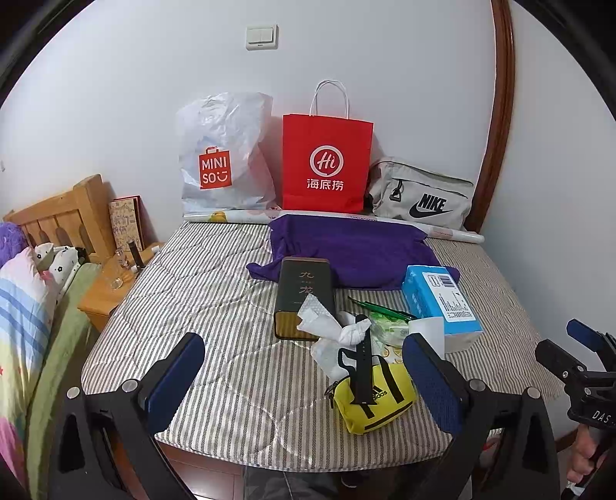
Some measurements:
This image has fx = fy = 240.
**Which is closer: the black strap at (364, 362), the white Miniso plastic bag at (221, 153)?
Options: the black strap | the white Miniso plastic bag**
the black strap

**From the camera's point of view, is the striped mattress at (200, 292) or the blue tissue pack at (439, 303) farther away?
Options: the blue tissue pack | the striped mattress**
the striped mattress

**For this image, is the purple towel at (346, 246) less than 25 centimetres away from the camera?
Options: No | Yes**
No

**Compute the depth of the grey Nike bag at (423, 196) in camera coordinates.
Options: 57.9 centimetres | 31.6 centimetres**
57.9 centimetres

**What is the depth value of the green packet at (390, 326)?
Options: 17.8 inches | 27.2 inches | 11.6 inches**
11.6 inches

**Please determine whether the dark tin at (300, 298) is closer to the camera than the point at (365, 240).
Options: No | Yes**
Yes

